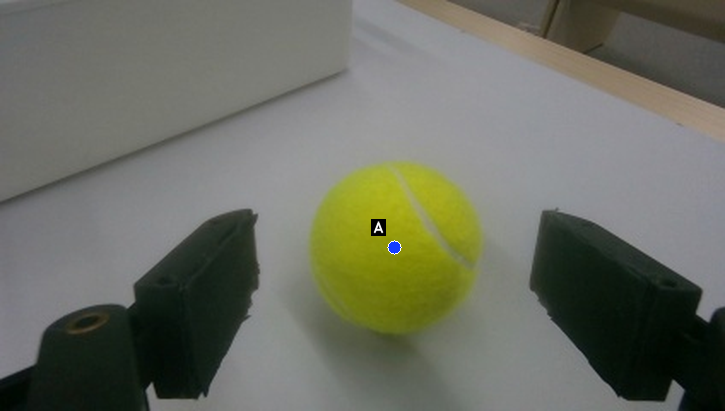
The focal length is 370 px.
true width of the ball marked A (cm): 6.0
